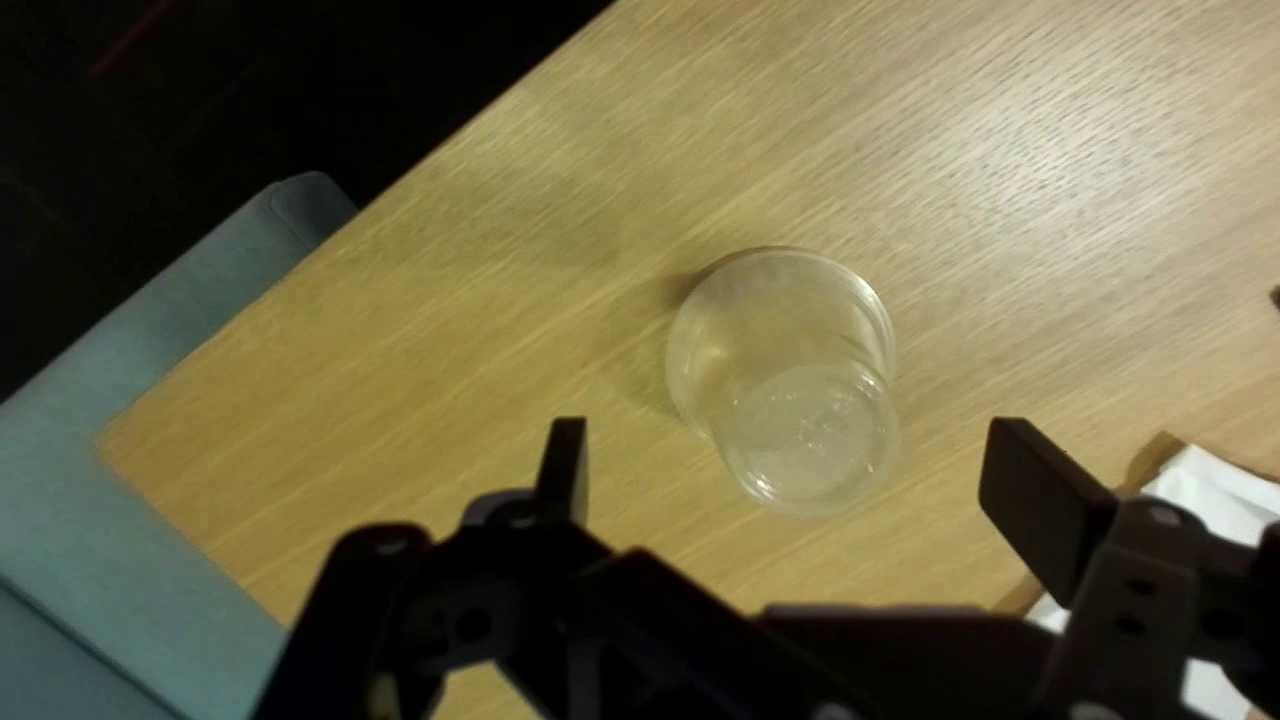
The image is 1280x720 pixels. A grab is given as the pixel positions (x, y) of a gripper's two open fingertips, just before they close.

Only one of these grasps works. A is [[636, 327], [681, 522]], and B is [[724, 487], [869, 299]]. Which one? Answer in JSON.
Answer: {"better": "B", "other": "misses"}

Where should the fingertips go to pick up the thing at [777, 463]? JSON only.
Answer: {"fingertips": [[698, 454], [899, 381]]}

